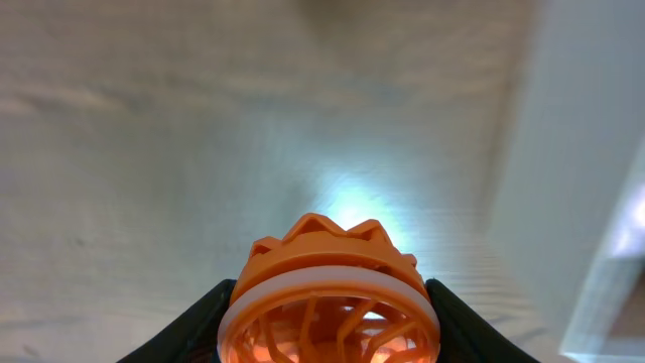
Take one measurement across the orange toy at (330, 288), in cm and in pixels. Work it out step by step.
True size ~ 4.3 cm
Edge pixels: (235, 288), (424, 288)
Apparent size = 424 - 235 = 189 px
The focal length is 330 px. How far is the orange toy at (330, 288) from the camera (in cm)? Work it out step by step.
Distance from the camera = focal length * true size / apparent size = 330 * 4.3 / 189 = 7.5 cm
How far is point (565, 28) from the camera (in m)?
0.176
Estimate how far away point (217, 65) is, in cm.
18.9
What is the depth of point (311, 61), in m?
0.187
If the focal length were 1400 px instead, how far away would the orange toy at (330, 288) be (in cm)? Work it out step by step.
Distance from the camera = focal length * true size / apparent size = 1400 * 4.3 / 189 = 31.9 cm
